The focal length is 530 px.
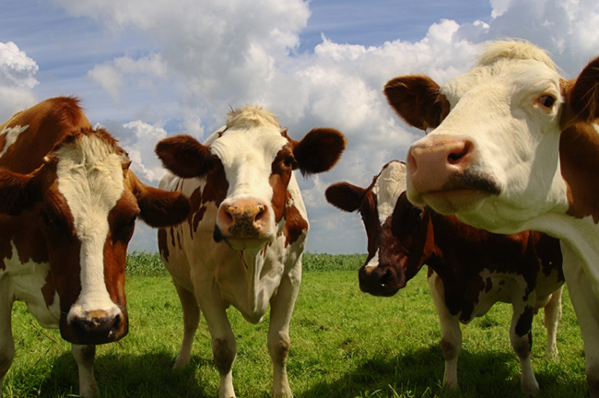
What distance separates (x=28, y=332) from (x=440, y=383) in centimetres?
599

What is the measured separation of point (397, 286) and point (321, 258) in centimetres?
2983

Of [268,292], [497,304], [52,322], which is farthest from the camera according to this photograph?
[497,304]

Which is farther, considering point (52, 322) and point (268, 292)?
point (268, 292)

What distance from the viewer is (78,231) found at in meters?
3.72

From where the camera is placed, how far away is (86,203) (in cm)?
381

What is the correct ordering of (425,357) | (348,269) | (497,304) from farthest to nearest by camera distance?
(348,269)
(497,304)
(425,357)

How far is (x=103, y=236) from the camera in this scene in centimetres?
376

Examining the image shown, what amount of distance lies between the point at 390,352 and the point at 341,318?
311 cm

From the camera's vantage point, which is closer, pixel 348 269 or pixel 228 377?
pixel 228 377

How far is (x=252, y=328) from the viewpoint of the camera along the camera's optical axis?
8.65 m

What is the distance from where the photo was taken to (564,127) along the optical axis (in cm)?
314

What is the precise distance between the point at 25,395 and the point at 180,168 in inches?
98.1

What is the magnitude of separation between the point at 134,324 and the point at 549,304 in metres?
6.55

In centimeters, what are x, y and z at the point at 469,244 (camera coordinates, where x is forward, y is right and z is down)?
(533, 170, 45)

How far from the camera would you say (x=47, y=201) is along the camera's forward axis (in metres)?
3.84

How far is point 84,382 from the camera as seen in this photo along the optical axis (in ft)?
15.9

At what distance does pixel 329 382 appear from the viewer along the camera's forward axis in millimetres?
5427

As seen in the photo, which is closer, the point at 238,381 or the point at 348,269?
the point at 238,381

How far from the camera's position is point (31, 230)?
13.7ft

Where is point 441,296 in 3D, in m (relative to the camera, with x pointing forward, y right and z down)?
(5.60, 1.49, 1.02)

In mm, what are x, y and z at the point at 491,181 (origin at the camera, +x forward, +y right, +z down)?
(2641, 951, -85)

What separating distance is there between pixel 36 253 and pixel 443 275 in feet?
12.6
